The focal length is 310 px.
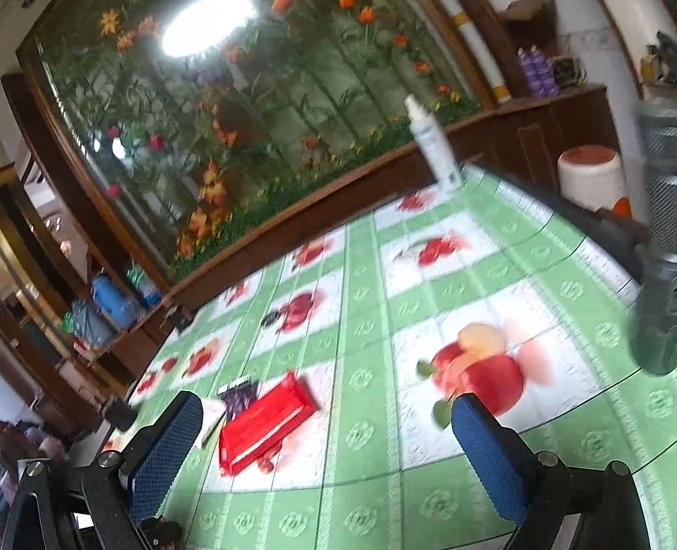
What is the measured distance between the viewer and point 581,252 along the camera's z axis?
0.710 feet

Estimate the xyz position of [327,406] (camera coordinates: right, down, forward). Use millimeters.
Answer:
(-9, 113, 246)

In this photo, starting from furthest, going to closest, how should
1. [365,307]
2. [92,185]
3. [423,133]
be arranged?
[92,185] > [423,133] > [365,307]

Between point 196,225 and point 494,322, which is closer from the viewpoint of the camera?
point 494,322

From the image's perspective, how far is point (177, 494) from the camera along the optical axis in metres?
0.23

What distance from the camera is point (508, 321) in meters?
0.22

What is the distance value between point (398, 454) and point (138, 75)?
1693mm

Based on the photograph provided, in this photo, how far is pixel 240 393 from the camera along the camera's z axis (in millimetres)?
304

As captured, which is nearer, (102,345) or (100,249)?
(100,249)

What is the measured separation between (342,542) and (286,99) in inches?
53.72

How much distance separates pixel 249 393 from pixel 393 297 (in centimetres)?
18.9

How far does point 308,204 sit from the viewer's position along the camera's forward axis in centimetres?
122.3

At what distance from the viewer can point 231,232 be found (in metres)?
1.36

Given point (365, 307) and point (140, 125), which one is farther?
point (140, 125)

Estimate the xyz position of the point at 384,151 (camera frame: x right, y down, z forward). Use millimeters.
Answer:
(190, -515, 1183)

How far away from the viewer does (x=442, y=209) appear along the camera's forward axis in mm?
451

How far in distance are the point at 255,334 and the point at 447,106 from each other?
1180 millimetres

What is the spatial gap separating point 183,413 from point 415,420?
16.0 centimetres

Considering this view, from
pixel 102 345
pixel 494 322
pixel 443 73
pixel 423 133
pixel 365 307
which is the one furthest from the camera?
pixel 102 345

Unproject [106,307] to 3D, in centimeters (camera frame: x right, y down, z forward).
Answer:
(-137.1, 15.6, 142.0)

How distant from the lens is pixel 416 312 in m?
0.29

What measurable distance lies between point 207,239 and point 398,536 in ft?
4.77

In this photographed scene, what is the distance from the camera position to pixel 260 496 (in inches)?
7.52
